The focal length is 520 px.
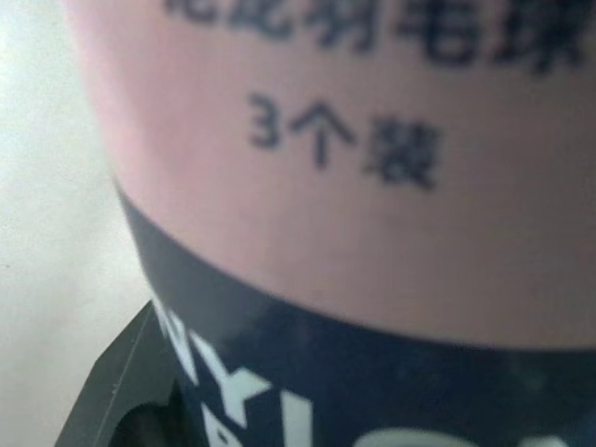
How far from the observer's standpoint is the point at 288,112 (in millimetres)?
43

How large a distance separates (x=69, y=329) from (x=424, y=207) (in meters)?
0.118

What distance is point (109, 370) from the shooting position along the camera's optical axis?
2.63 inches

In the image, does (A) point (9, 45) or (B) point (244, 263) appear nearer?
(B) point (244, 263)

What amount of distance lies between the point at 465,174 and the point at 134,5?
0.102 feet

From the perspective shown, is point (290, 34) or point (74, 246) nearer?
point (290, 34)

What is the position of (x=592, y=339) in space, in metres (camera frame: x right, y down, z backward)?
(0.027, 0.011, -0.046)

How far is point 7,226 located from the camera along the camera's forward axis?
0.478 feet

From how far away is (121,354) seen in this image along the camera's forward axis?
0.069 metres

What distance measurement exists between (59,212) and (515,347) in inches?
5.24

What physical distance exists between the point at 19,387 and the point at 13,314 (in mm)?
19

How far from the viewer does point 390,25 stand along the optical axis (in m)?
0.038

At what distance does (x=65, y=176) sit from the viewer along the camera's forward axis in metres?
0.152

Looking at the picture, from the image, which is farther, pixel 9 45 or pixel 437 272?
pixel 9 45

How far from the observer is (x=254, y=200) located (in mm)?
47

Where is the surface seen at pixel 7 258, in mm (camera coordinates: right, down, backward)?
(-78, 9, -142)

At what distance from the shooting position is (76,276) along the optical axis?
13.9cm

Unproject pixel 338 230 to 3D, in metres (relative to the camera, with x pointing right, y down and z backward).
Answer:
(0.004, 0.001, -0.046)

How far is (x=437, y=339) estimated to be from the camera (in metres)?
0.048

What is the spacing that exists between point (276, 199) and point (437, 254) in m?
0.015

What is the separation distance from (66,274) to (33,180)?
1.24 inches
